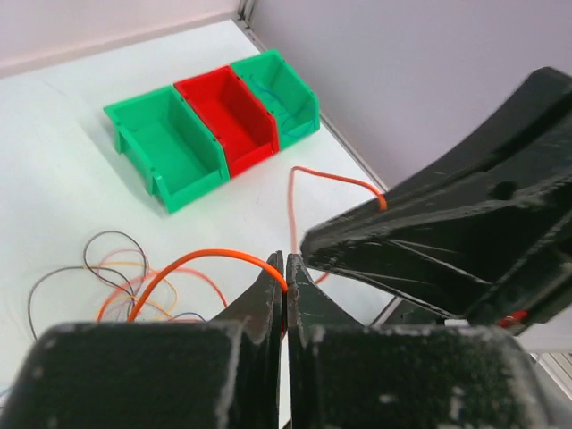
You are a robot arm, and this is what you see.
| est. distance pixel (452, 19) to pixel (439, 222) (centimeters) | 58.7 |
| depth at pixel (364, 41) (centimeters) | 70.1 |
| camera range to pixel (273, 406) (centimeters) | 6.9 |
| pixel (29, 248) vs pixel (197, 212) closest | pixel (29, 248) |
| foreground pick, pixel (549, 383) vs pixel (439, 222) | pixel (439, 222) |
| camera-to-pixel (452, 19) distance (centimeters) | 57.5 |
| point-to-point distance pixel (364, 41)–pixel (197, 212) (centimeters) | 47.6 |
